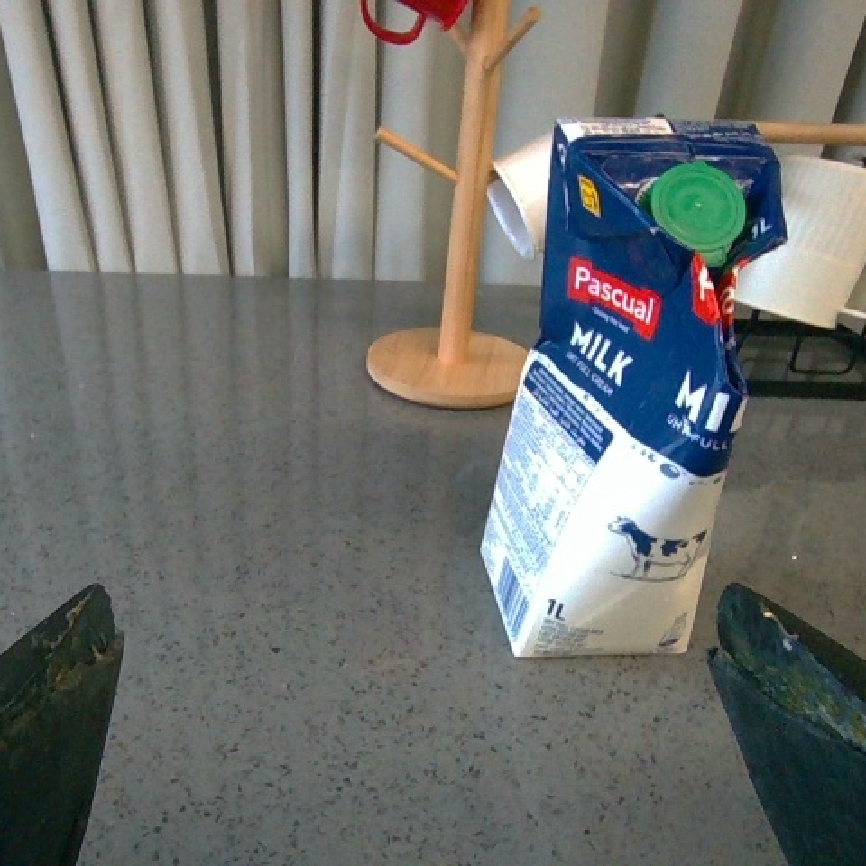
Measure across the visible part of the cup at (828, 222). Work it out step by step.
Actual size ≈ 9.8 cm
Edges: (804, 321), (844, 163)
Size in pixels = sqrt((844 - 804)^2 + (321 - 163)^2) = 163 px
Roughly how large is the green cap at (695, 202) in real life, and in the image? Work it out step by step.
Actual size ≈ 3.0 cm
Edges: (662, 174), (736, 237)
Size in pixels = sqrt((736 - 662)^2 + (237 - 174)^2) = 97 px
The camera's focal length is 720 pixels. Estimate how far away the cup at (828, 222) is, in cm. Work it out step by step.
Distance from the camera = focal length * actual size / size in pixels = 720 * 9.8 / 163 = 43.3 cm
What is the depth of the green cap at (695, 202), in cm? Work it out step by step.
Distance from the camera = focal length * actual size / size in pixels = 720 * 3.0 / 97 = 22.3 cm
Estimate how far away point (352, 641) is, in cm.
30.2
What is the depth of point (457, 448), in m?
0.450
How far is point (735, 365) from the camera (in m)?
0.212
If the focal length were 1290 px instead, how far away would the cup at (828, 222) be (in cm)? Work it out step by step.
Distance from the camera = focal length * actual size / size in pixels = 1290 * 9.8 / 163 = 77.6 cm
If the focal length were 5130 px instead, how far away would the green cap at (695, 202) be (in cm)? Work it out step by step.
Distance from the camera = focal length * actual size / size in pixels = 5130 * 3.0 / 97 = 158.7 cm
